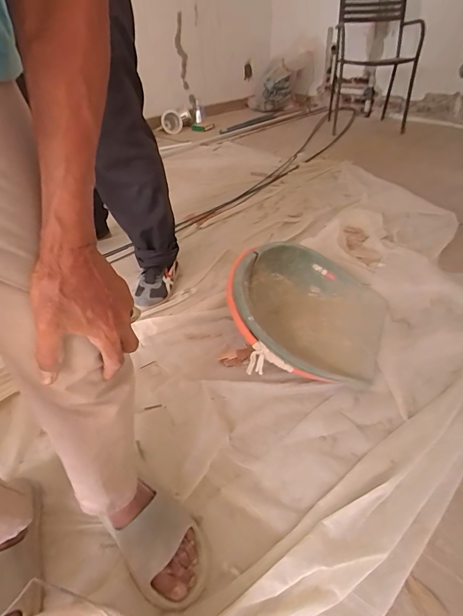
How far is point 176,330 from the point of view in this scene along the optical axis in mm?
1079

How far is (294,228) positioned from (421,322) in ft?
2.017

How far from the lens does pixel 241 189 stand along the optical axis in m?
2.018

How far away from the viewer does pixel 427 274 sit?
113.7 cm

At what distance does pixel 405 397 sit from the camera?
0.839 m

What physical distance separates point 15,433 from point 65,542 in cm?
26.4

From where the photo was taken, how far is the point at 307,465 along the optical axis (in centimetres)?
72.6

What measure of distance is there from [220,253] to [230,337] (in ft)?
1.533

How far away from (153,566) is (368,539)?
1.104 feet

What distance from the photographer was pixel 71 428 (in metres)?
0.460

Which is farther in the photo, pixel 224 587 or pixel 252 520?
pixel 252 520

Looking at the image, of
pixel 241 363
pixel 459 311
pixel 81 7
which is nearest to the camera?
pixel 81 7

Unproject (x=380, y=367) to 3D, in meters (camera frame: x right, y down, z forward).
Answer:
(0.357, 0.143, 0.904)

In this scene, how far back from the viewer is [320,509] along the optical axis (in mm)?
641

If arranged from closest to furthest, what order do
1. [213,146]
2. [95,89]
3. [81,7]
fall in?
[81,7], [95,89], [213,146]

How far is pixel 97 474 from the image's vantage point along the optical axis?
512mm

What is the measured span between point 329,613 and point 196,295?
84.9 cm

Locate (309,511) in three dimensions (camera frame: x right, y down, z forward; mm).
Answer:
(134, 348, 644)

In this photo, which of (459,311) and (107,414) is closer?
(107,414)

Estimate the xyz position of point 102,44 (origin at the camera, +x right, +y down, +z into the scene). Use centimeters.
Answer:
(-10.5, -21.4, 30.6)

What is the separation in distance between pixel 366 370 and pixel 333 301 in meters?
0.287

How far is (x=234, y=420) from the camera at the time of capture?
2.683 feet

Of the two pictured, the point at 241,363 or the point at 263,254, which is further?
the point at 263,254
